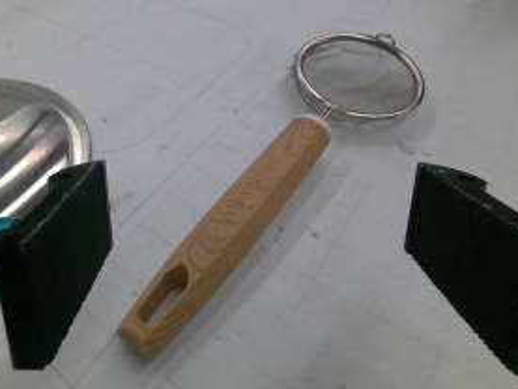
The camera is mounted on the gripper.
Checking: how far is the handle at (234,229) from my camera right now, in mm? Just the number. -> 150
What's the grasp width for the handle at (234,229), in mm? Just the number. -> 22
